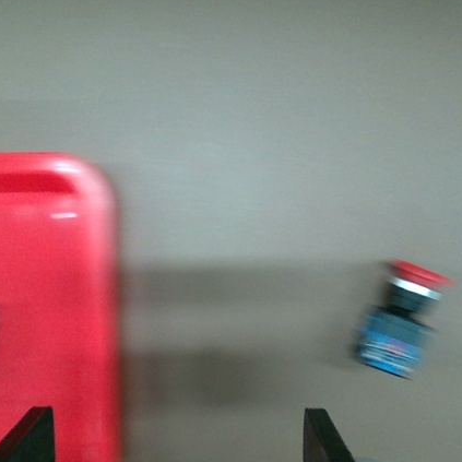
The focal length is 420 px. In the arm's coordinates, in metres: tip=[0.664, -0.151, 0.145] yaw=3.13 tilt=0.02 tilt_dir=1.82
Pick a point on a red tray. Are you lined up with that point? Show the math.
Red tray: at (4, 231)
Where the gripper would land: (192, 319)
Gap right in the picture: about -0.135 m
Gap up in the picture: about 0.068 m
Picture right, in the arm's axes = (cos(yaw), sin(yaw)) = (cos(3.13), sin(3.13)) = (-1.000, 0.012)
Picture up, in the arm's axes = (-sin(yaw), cos(yaw)) = (-0.012, -1.000)
Move = gap right * picture right + gap up * picture up = -0.135 * (-1.000, 0.012) + 0.068 * (-0.012, -1.000) = (0.134, -0.070) m
Target = tip + move = (0.664, -0.151) + (0.134, -0.070) = (0.798, -0.221) m
Length of the move = sqrt(0.134^2 + (-0.070)^2) = 0.151 m
Lined up (within 0.02 m)? 0.151 >= 0.02, so no
